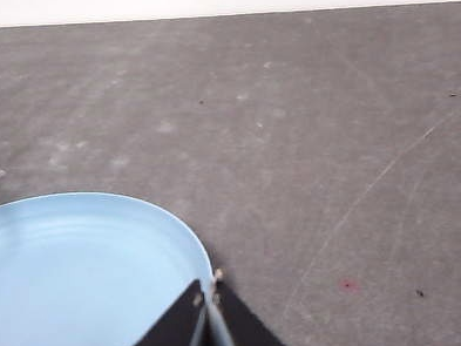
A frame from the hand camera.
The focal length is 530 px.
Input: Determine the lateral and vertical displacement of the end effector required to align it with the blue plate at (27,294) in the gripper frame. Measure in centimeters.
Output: 10.4 cm to the left, then 9.6 cm down
